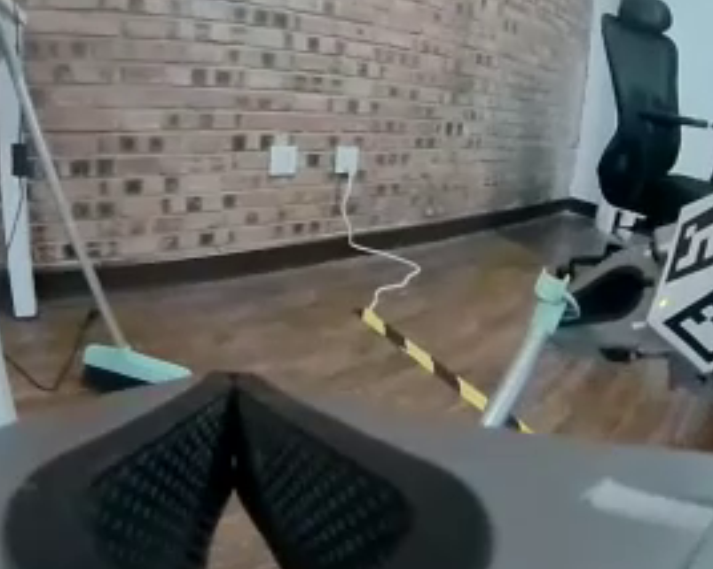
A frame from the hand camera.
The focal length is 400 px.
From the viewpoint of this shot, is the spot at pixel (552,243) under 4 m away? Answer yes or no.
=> yes
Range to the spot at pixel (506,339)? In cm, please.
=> 121.3 cm
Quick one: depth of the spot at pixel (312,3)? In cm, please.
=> 101.6 cm
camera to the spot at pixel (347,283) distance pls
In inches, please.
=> 54.2 in
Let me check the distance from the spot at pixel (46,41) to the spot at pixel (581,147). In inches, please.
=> 117.1 in
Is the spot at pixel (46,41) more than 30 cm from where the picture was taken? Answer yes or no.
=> yes
